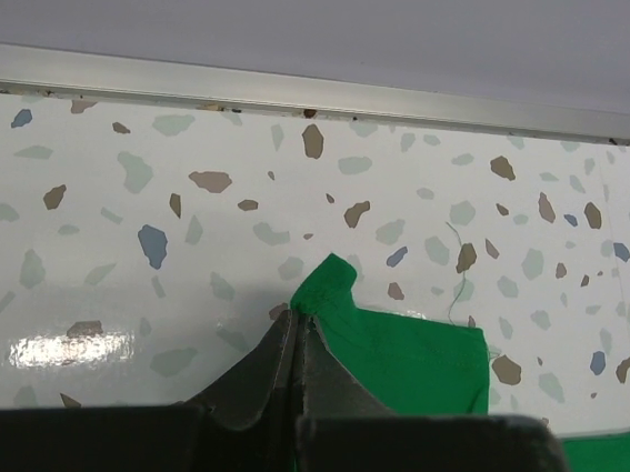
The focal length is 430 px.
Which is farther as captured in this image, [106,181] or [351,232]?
[351,232]

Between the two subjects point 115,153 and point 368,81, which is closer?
point 115,153

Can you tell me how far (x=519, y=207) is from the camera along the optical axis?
0.278 m

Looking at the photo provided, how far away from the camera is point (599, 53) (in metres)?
0.261

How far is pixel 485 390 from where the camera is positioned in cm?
24.0

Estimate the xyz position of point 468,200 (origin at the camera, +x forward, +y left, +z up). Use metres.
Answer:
(0.268, -0.095, 0.022)

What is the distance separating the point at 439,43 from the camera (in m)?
0.249

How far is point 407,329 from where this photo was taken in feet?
0.774

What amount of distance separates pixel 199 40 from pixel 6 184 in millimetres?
117

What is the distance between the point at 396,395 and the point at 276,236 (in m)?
0.105

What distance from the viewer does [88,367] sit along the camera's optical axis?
19.2cm

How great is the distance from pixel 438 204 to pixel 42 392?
224 millimetres

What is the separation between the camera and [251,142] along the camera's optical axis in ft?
0.774

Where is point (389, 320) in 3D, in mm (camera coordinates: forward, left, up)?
(234, -41, -46)

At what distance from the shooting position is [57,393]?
0.186 metres

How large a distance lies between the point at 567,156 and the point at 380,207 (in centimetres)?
15.2

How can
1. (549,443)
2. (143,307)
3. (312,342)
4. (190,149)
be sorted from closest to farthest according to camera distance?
(549,443)
(312,342)
(143,307)
(190,149)
